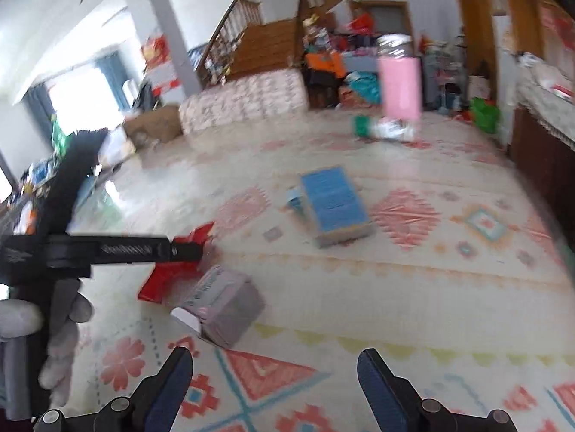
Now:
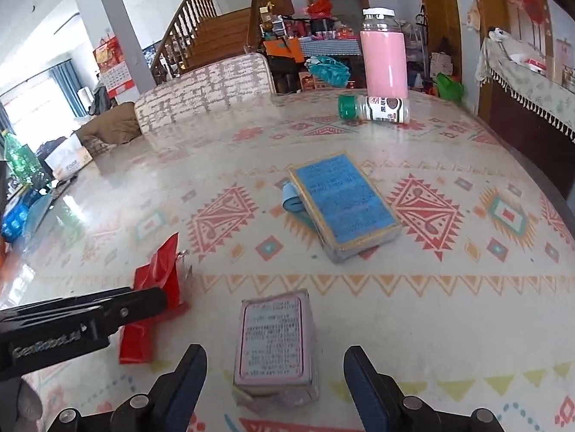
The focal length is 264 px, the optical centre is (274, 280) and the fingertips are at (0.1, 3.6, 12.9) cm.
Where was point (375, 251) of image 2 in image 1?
[353, 242]
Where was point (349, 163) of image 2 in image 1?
[342, 173]
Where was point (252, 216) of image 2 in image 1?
[265, 210]
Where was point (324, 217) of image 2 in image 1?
[315, 213]
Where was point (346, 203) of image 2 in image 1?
[331, 204]
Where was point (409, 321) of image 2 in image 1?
[368, 295]
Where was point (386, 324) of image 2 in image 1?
[349, 295]
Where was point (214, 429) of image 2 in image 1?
[205, 356]
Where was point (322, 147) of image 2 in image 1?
[331, 160]
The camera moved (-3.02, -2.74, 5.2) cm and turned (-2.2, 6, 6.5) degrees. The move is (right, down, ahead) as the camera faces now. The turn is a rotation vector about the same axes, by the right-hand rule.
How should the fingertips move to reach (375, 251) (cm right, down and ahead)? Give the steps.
In image 1: (353, 242)
Lens distortion: small
With the camera's turn undone = (353, 242) rotated by (2.2, -6, -6.5) degrees = (319, 226)
Disparity in x = 319 − 375 = -56 px
Pixels from centre = 319 − 274 = 45 px
Depth = (focal length × move right − pixels from centre × move ahead) / disparity = (264 × (-3.02) − 45 × 5.2) / (-56) = (-797.28 − 234) / (-56) = -1031.28 / (-56) = 18.4 cm
Right of the camera ≈ 7.5 cm
Down from the camera ≈ -2.1 cm
Offset = (right, down, depth) − fingertips = (7.5, -2.1, 18.4) − (0.1, 3.6, 12.9) = (7.4, -5.7, 5.5) cm
Between the fingers? no
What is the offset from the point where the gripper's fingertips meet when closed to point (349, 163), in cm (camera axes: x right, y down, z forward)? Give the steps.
In image 1: (342, 173)
Lens distortion: large, but it has little effect on this depth
With the camera's turn undone = (342, 173) rotated by (2.2, -6, -6.5) degrees = (301, 158)
Disparity in x = 301 − 349 = -48 px
Pixels from centre = 301 − 274 = 27 px
Depth = (focal length × move right − pixels from centre × move ahead) / disparity = (264 × (-3.02) − 27 × 5.2) / (-48) = (-797.28 − 140.4) / (-48) = -937.68 / (-48) = 19.5 cm
Right of the camera ≈ 6.1 cm
Down from the camera ≈ -9.5 cm
Offset = (right, down, depth) − fingertips = (6.1, -9.5, 19.5) − (0.1, 3.6, 12.9) = (6.0, -13.1, 6.6) cm
Between the fingers? no
